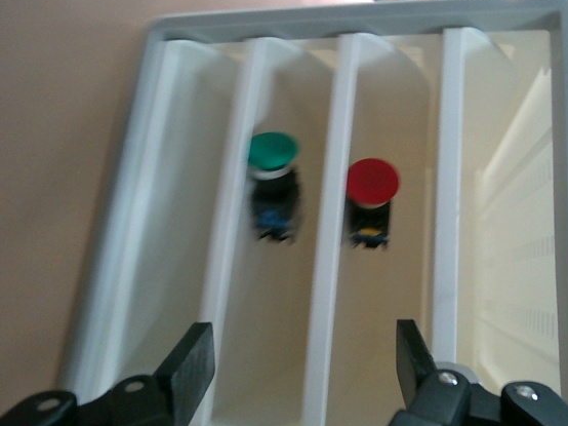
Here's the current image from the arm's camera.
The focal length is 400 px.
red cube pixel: No red cube in view.
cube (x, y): No cube in this image.
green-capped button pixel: (273, 153)
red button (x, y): (370, 185)
